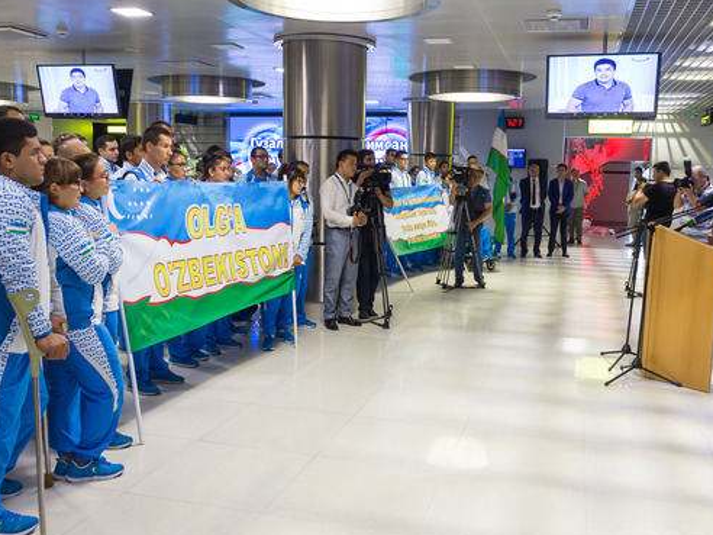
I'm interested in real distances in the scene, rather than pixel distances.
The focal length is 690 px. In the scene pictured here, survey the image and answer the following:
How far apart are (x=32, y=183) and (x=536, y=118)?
60.2 feet

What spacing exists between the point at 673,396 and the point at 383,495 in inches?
106

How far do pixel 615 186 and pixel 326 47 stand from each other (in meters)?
18.6

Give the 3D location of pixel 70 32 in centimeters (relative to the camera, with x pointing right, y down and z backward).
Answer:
(-386, -317, -942)

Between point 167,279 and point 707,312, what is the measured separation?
3.71 meters

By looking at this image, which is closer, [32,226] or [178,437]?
[32,226]

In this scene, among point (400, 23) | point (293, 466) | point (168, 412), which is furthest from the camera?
point (400, 23)

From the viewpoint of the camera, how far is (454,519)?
3036 mm

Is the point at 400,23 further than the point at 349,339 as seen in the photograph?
Yes

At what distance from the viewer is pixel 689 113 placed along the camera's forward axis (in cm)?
2035

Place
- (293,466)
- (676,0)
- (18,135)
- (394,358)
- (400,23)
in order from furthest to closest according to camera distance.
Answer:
(400,23), (676,0), (394,358), (293,466), (18,135)

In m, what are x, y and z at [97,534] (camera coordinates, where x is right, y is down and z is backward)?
(-1.08, 1.12, -2.90)

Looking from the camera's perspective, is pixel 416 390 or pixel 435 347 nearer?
pixel 416 390

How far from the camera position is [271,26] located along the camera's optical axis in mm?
8757

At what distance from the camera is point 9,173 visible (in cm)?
278

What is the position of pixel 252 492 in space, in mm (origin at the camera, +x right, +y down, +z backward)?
(-494, 1074, -3292)

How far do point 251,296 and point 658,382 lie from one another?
3.23m

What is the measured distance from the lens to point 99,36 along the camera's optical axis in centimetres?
976

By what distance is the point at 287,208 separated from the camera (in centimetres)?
594

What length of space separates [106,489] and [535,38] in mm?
7794

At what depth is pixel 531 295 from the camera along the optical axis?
353 inches

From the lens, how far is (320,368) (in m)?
5.43

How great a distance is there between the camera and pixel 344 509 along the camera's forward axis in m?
3.12
